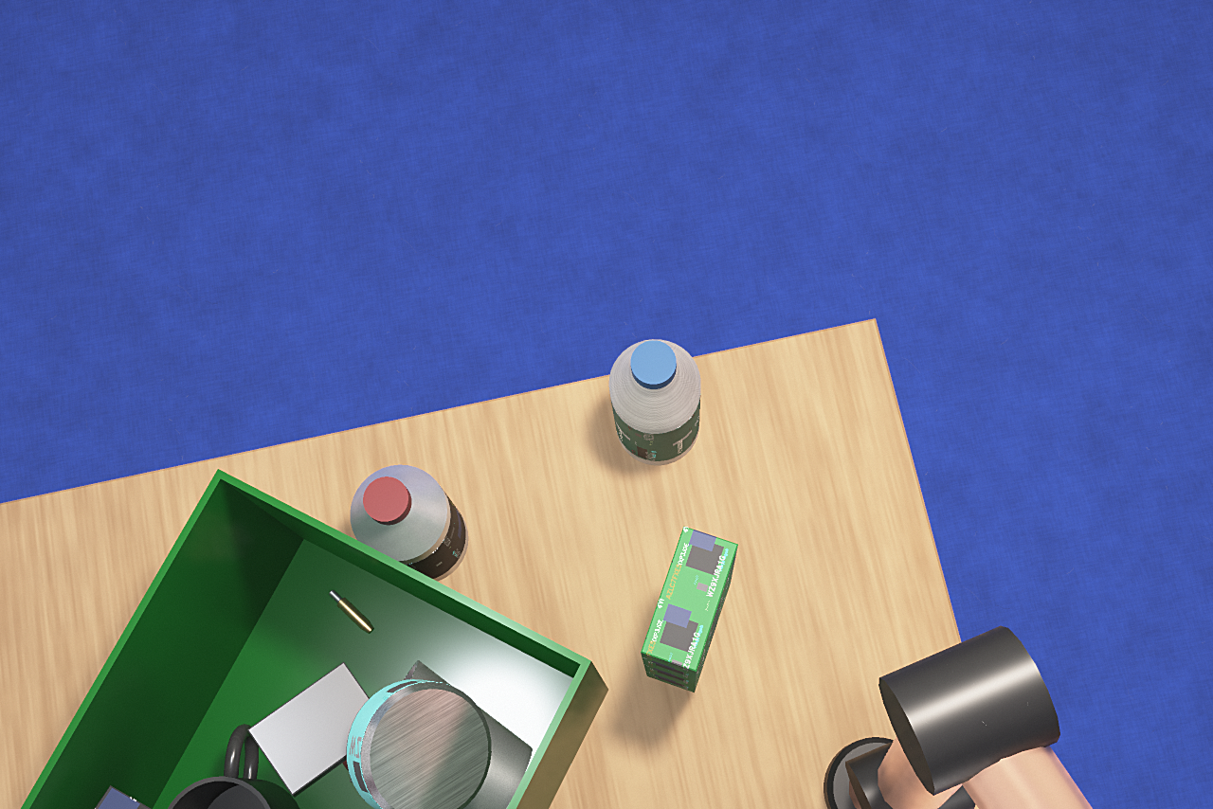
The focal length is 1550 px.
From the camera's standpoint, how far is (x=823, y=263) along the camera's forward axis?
2061 mm

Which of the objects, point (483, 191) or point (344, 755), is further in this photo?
point (483, 191)

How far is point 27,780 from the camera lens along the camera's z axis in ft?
3.714

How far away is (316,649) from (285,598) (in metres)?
0.046

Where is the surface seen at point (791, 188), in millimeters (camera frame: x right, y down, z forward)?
(250, -292, 2091)

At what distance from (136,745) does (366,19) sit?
4.560 feet

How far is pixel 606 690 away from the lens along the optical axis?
3.634 ft

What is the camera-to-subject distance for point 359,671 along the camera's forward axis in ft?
3.732

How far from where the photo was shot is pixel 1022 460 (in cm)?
198.1

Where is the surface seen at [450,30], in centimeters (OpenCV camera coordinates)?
(-21.9, -52.5, 217.6)

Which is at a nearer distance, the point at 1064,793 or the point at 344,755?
the point at 1064,793

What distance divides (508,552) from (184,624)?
25.2cm

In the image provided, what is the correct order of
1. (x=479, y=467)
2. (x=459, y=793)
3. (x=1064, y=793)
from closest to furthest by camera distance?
(x=1064, y=793), (x=459, y=793), (x=479, y=467)

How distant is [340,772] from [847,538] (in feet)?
1.337

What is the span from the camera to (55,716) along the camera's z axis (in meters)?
1.143

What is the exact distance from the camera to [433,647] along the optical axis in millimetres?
1139

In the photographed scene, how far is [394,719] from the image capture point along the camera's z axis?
93.1 centimetres
